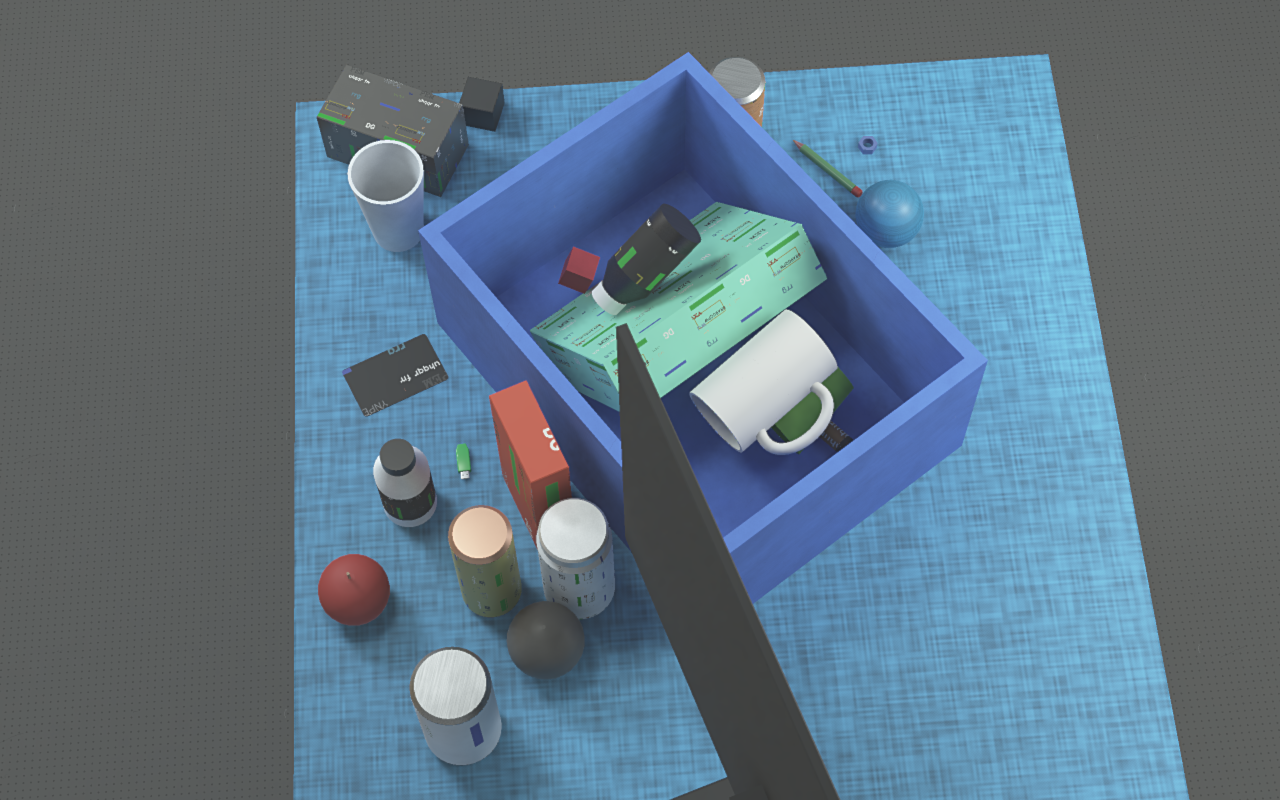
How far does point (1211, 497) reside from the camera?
2652 millimetres

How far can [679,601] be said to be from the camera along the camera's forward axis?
1.561 m

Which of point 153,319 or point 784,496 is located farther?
point 153,319

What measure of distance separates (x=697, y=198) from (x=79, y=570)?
1061 millimetres

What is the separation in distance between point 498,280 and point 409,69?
1.091m

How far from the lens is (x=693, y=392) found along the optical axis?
1.788m

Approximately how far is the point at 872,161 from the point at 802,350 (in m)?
0.328

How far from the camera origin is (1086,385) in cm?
192.1

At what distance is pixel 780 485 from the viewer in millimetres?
1877

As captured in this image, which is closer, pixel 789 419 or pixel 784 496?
pixel 784 496

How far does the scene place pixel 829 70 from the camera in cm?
207.8

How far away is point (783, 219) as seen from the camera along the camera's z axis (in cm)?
189.3

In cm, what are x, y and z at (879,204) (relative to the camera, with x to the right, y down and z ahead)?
(22.3, -18.2, 193.8)

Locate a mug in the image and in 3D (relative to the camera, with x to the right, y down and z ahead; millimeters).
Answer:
(768, 385), at (109, -12, 1772)

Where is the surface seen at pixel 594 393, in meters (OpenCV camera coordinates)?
(-0.040, -0.006, 1.842)

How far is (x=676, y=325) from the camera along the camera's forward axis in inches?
70.44

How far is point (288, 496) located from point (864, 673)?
108.4 cm

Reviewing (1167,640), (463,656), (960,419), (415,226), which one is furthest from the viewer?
(1167,640)

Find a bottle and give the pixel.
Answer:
[646,259]
